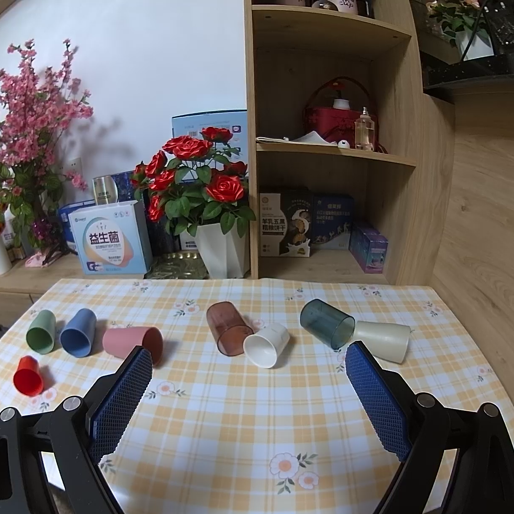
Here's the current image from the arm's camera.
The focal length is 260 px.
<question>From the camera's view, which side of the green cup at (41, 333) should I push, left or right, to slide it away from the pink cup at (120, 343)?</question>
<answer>right</answer>
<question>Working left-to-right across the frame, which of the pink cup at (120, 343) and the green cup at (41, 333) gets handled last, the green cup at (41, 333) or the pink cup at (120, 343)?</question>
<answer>the pink cup</answer>
